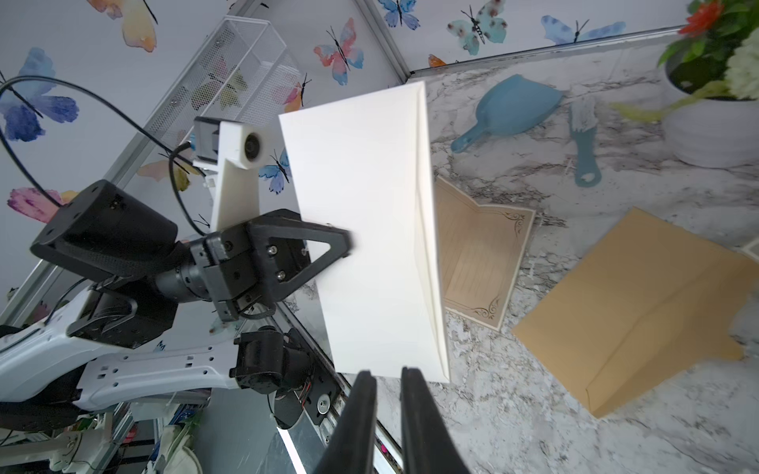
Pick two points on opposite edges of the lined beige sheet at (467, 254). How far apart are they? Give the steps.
Actual span ≈ 17.8 cm
Edges: (450, 310), (483, 205)
Apparent span = √((483 − 450)² + (310 − 205)²) = 110 px
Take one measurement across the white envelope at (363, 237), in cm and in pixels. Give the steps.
Actual span ≈ 19.9 cm
Edges: (351, 98), (376, 374)
Apparent span = √((376 − 351)² + (374 − 98)²) = 277 px
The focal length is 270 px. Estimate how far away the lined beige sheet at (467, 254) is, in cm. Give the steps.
Distance = focal length × actual span ÷ apparent span = 270 × 17.8 ÷ 110 = 43.7 cm
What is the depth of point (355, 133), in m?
0.17
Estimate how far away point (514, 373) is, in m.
0.34
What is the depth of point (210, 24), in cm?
54.0
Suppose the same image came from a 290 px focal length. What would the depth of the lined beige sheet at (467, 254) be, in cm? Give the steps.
Distance = focal length × actual span ÷ apparent span = 290 × 17.8 ÷ 110 = 46.9 cm
